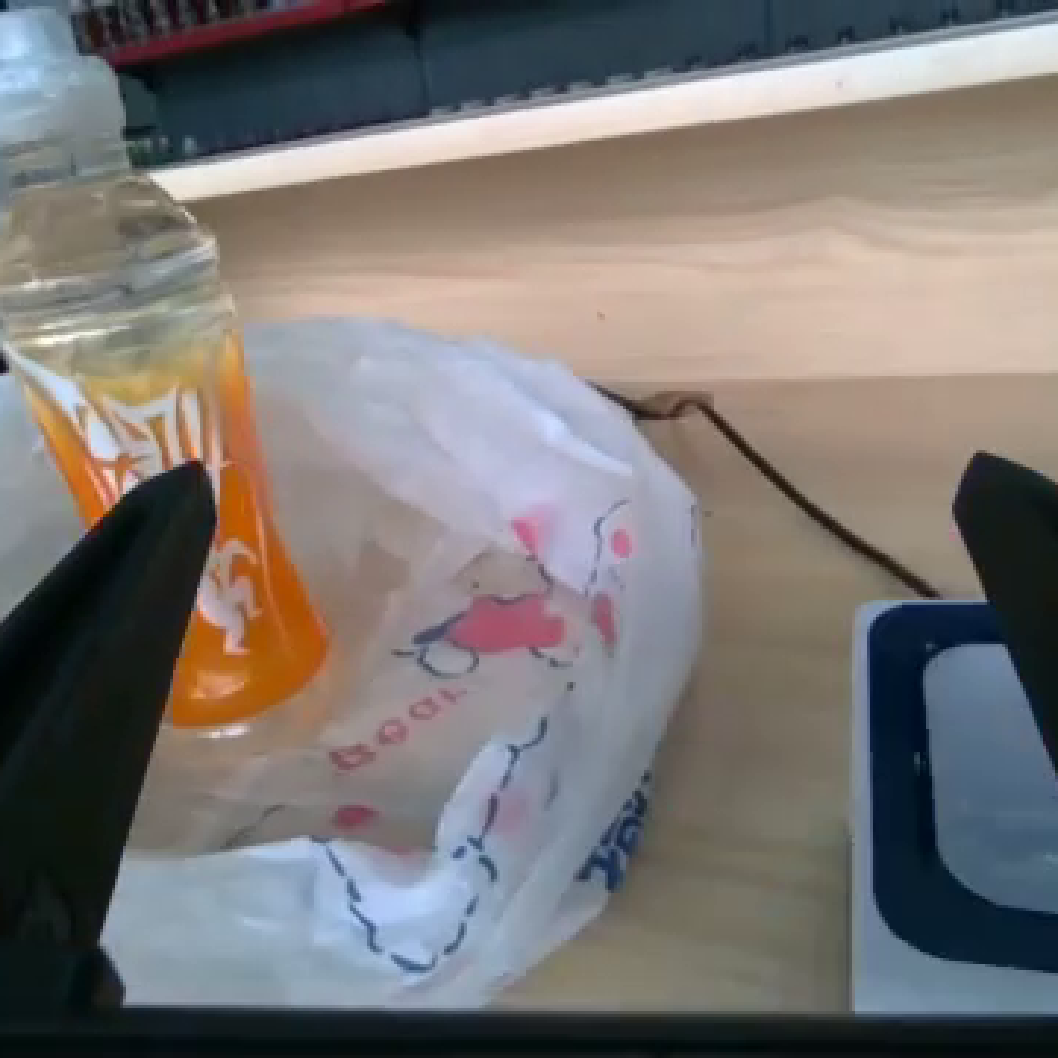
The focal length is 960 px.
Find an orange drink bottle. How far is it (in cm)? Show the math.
Position in the image: (145, 442)
Endpoints: (33, 411), (236, 318)
Size in pixels = sqrt((236 - 33)^2 + (411 - 318)^2) = 223 px
Actual size ≈ 6.5 cm
Distance from the camera = focal length * actual size / size in pixels = 960 * 6.5 / 223 = 28.0 cm
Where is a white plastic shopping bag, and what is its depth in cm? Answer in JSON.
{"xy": [465, 706], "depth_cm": 33.4}
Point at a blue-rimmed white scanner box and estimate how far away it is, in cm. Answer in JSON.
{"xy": [1000, 794], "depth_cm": 17.8}
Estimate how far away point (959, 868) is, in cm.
16.7
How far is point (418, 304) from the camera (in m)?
0.633
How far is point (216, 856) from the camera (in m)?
0.247
